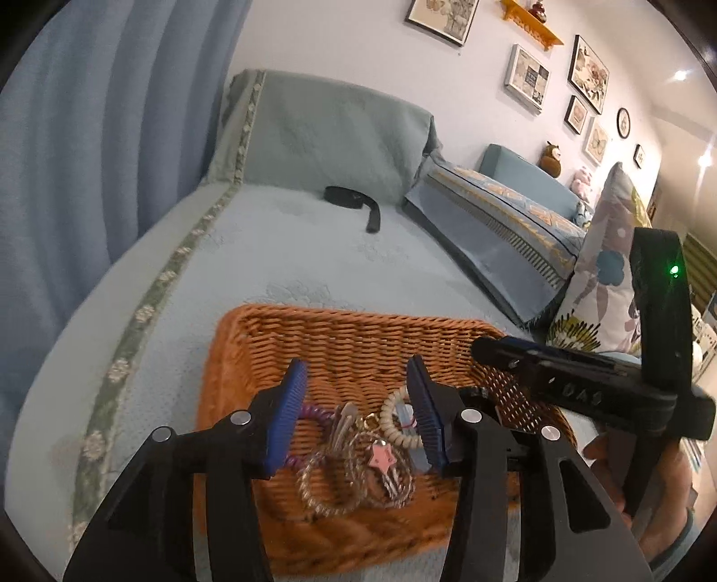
Q: Please compare the pink star clip at (383,457) and the orange wicker basket at (359,331) and say which is nearer to the camera.
A: The pink star clip sits closer.
Q: dist the orange wicker basket at (359,331) to the pink star clip at (383,457)?
A: Looks like 11.1 cm.
Q: Please identify which of the surface at (167,131) and the surface at (231,93) is nearest the camera.
A: Closer: the surface at (167,131)
